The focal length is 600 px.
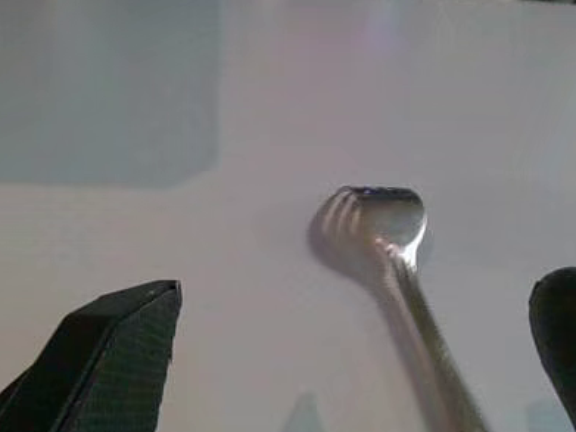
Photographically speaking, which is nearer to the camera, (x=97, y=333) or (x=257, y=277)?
(x=97, y=333)

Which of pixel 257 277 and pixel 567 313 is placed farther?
pixel 257 277

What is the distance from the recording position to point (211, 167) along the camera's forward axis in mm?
276

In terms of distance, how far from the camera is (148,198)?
0.25 m

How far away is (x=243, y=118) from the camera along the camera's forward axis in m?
0.33

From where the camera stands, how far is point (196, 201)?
9.87 inches

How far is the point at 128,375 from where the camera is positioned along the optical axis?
81 millimetres

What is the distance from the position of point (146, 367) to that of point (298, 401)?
8.6cm

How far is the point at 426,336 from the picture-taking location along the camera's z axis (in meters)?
0.19

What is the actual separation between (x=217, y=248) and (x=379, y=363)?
0.08 metres

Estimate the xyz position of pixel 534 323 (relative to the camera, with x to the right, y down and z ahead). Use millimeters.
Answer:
(43, 19, 102)

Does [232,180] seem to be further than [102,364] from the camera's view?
Yes

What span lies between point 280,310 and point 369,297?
3.1 cm

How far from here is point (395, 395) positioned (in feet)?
0.55

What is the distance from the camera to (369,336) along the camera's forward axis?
0.19 m

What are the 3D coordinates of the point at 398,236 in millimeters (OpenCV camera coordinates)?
(40, 8, 215)

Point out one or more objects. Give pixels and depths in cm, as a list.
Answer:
- silver metal fork [413,286]: 20.5 cm

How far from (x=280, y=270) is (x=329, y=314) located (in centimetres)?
2.8
